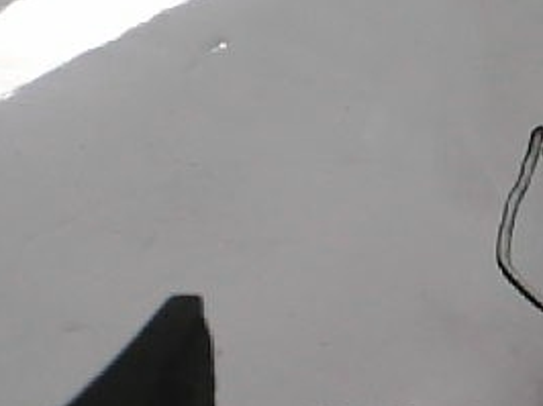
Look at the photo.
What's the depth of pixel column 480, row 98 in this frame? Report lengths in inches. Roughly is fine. roughly 11 inches
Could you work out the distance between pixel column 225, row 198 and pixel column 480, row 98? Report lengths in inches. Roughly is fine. roughly 3 inches
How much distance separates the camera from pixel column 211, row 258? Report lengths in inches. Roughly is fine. roughly 9 inches
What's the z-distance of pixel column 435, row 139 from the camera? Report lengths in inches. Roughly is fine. roughly 10 inches
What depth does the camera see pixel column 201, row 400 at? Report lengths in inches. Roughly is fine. roughly 4 inches
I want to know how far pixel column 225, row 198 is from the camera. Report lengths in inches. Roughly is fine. roughly 10 inches
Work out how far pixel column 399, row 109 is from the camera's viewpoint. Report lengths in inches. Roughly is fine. roughly 10 inches
